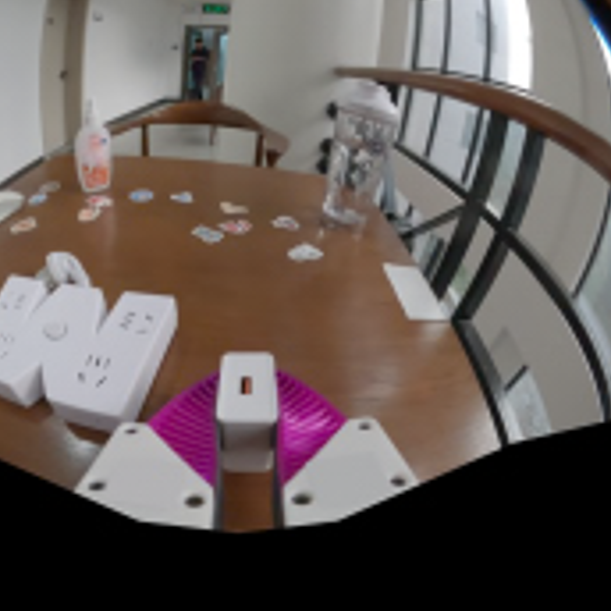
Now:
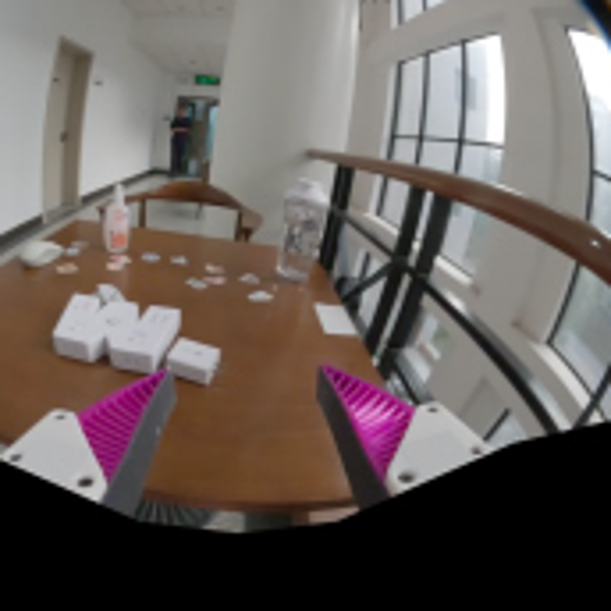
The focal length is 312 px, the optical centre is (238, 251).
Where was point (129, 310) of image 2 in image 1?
[88, 305]
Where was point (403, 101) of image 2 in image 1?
[424, 34]
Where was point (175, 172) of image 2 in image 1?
[186, 98]
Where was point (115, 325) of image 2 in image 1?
[59, 340]
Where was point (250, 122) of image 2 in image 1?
[267, 37]
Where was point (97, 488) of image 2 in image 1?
on the gripper
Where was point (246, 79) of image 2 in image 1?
out of view
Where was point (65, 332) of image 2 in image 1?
out of view
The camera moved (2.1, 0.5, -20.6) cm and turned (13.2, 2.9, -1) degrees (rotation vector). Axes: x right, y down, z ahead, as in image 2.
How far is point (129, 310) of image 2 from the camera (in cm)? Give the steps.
Same point in image 1: (88, 305)
Lens distortion: too large to triangulate
Estimated depth ≈ 40.1 cm
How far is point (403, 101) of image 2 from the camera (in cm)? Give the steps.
Same point in image 1: (424, 34)
Lens distortion: too large to triangulate
Estimated depth ≈ 536.0 cm
